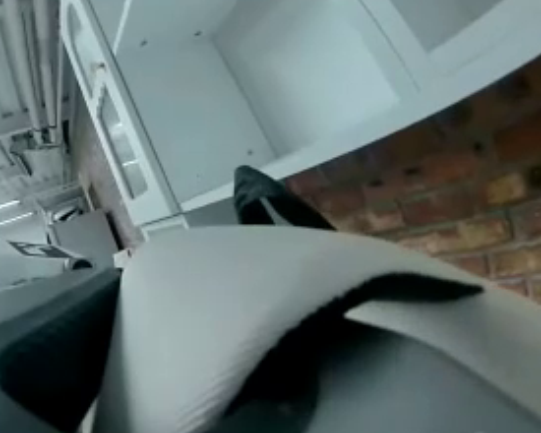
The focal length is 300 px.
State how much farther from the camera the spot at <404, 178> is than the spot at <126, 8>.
Approx. 0.20 m.
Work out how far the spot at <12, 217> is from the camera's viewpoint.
Approx. 3.07 m.
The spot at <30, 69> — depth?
Approx. 1.36 m.
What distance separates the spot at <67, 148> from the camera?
Approx. 2.92 m.
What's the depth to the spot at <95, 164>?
Approx. 2.30 m.
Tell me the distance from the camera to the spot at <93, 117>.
Approx. 0.63 m.
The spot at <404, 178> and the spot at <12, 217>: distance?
Approx. 4.40 m.
